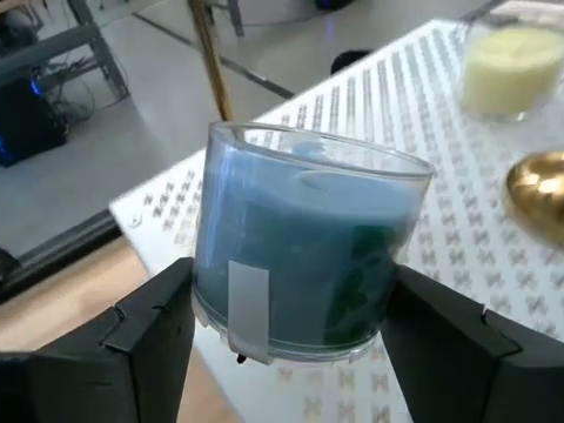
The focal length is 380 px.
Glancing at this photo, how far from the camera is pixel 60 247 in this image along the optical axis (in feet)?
1.43

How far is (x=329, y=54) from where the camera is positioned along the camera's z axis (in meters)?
2.76

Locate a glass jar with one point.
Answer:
(299, 240)

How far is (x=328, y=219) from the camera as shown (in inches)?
2.70

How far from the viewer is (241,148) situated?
2.78 inches

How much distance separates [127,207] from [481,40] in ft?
0.78

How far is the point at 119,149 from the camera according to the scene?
2376 mm

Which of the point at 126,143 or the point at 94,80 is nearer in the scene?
the point at 126,143

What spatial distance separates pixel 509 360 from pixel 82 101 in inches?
131.07

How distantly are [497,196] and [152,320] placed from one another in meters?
0.18

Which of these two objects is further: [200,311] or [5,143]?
[5,143]

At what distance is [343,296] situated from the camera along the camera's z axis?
7.6 centimetres

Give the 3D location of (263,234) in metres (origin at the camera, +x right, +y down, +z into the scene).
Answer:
(-0.004, 0.004, 0.071)

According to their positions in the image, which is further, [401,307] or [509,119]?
[509,119]

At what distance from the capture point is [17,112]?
2353 mm

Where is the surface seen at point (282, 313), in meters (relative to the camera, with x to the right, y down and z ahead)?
(0.000, 0.020, 0.075)

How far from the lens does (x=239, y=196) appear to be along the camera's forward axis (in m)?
0.07
